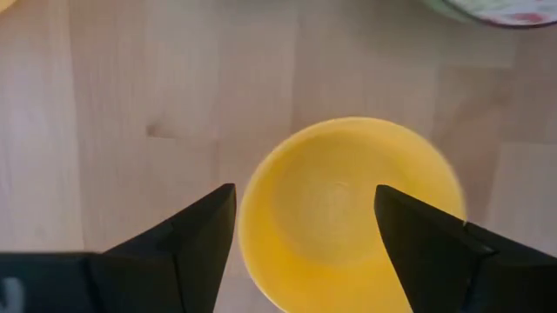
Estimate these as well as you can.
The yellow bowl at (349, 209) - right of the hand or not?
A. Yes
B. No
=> A.
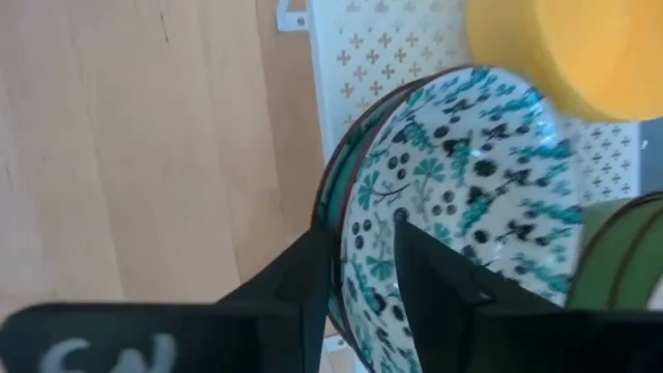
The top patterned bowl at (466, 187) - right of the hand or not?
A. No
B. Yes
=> B.
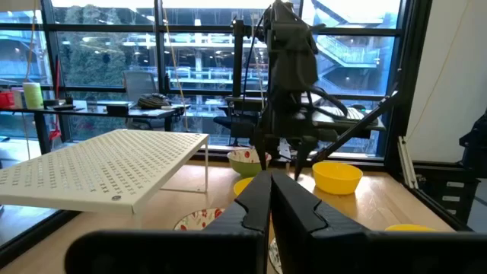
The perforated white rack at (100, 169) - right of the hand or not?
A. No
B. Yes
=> A.
